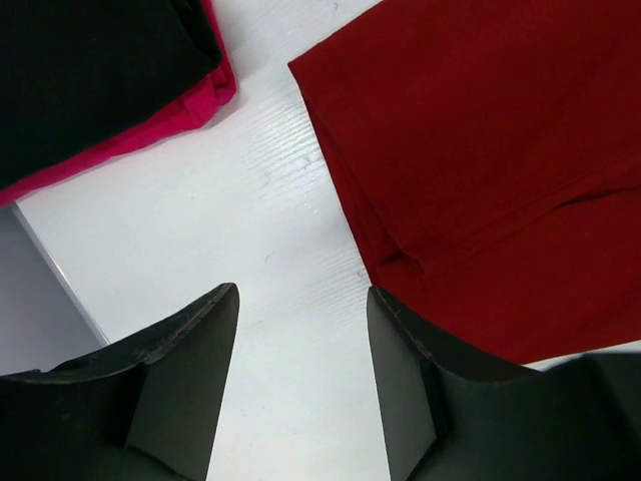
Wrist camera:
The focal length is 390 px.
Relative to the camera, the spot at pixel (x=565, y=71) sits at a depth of 20 centimetres.
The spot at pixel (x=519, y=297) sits 24 centimetres from the camera.
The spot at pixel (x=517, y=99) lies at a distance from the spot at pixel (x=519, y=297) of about 12 centimetres.
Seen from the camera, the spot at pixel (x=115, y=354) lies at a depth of 8 centimetres.
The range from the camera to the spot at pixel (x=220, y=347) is 13 centimetres.
